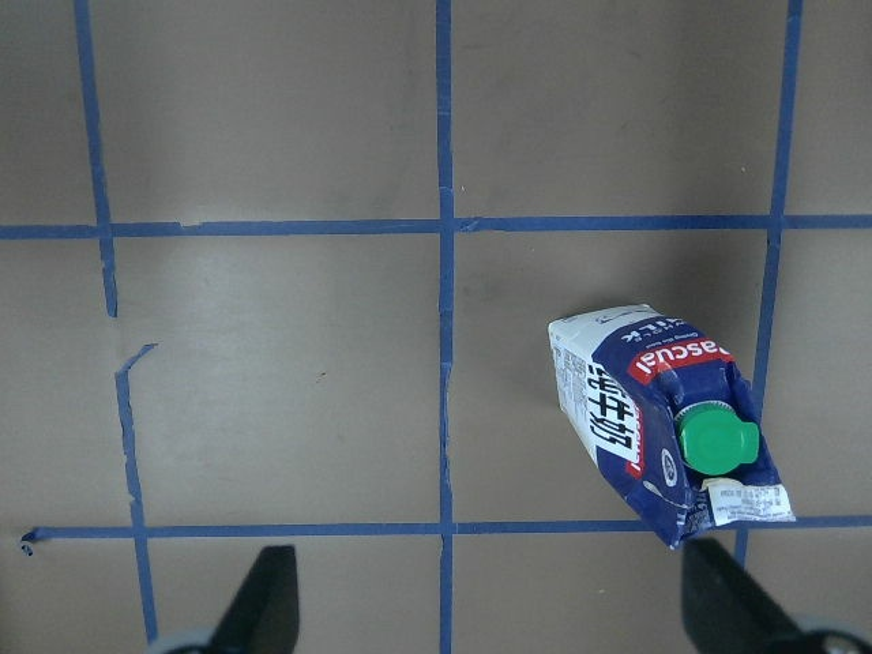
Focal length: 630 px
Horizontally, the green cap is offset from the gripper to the right.
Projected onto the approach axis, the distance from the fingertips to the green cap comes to 12.7 cm.
